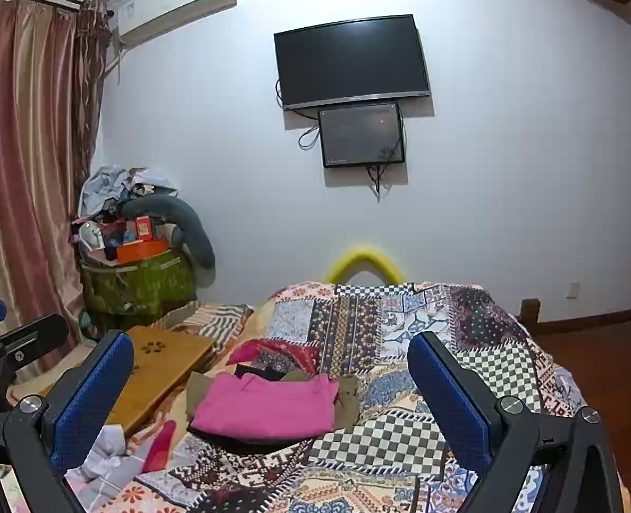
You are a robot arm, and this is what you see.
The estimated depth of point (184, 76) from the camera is 1.635 metres.
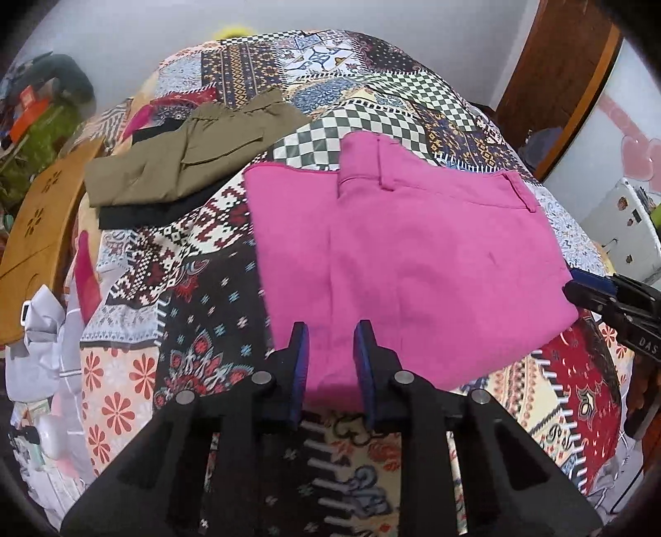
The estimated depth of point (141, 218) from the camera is 0.248 metres.
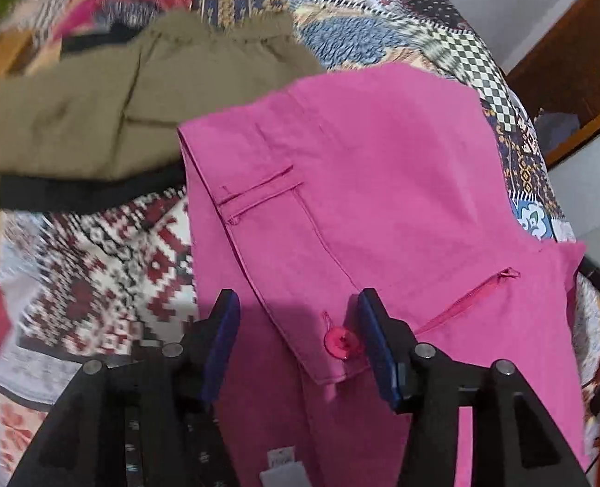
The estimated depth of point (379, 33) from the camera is 0.237 metres.
